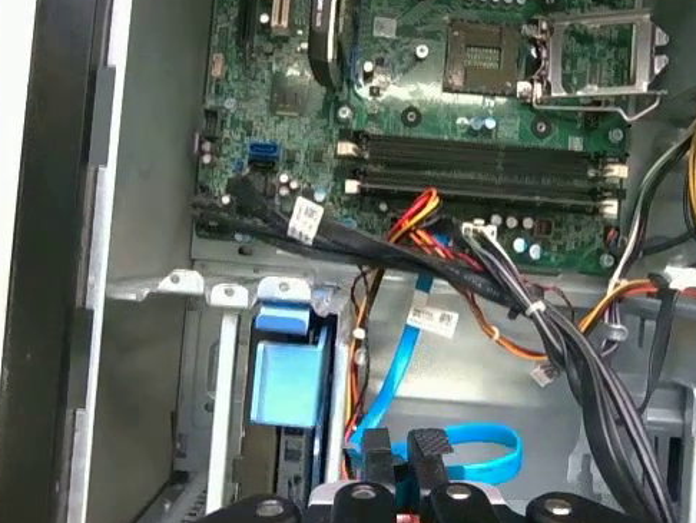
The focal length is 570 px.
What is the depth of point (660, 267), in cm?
33.1
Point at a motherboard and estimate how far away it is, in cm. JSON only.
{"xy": [383, 59], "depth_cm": 32.8}
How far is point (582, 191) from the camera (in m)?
0.317
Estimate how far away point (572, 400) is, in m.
0.340
